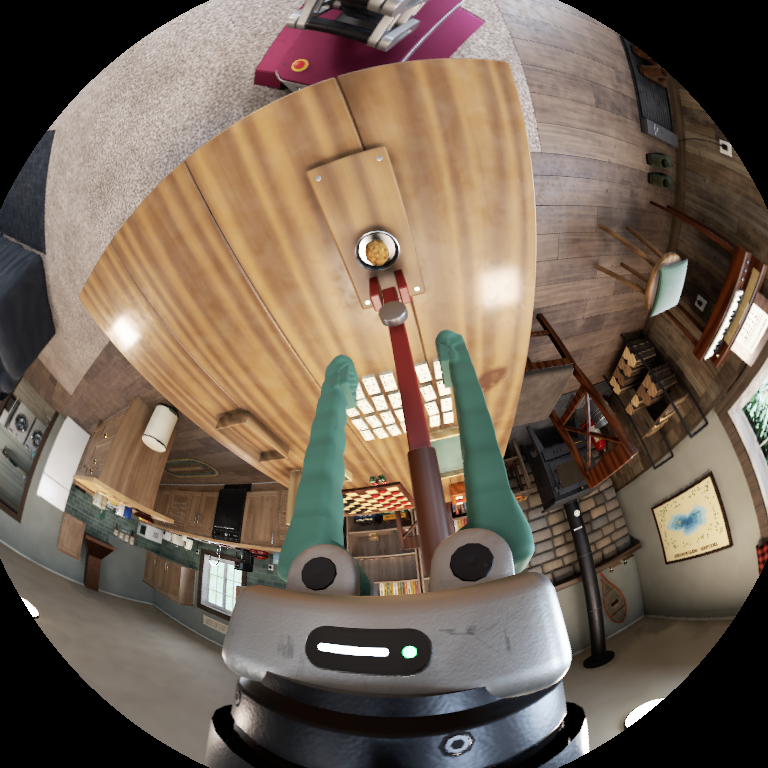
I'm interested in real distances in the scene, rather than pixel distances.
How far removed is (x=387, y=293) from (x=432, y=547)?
27.5 cm

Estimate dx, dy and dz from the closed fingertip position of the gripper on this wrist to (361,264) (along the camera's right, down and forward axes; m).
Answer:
(-0.037, -0.139, 0.133)

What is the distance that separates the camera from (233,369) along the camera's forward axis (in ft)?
1.52

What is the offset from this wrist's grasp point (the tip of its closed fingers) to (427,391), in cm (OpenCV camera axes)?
(8.5, 3.2, 36.8)

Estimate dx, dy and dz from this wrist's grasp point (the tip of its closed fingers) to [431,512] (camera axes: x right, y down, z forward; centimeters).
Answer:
(2.6, 10.9, -0.7)

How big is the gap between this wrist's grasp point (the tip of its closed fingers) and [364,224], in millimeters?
215

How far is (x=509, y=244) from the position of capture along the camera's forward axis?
0.31 m

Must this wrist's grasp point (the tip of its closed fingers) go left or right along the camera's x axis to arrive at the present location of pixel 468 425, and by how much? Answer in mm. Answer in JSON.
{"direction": "right", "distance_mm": 21}

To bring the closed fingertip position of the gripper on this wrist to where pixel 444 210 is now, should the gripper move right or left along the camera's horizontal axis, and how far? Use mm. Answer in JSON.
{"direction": "right", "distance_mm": 73}

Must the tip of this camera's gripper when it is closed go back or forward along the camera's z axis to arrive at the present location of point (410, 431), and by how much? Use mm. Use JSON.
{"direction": "forward", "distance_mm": 34}

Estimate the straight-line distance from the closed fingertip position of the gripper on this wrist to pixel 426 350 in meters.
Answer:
0.30

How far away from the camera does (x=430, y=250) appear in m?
0.32

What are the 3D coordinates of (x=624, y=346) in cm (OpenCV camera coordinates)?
(208.5, -32.5, 148.5)

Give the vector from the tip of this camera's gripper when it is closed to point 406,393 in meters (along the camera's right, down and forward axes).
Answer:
(0.012, 0.025, 0.053)

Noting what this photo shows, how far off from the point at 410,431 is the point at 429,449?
0.02 m

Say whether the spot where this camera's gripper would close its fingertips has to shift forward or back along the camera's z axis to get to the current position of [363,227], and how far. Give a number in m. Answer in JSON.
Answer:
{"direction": "forward", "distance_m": 0.107}

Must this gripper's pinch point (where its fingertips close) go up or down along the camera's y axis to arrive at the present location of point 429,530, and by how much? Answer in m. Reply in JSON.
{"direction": "down", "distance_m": 0.121}

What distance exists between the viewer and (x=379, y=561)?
7.770 ft

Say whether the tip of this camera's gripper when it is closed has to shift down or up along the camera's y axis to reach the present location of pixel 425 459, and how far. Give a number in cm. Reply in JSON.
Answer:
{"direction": "down", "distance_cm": 7.4}
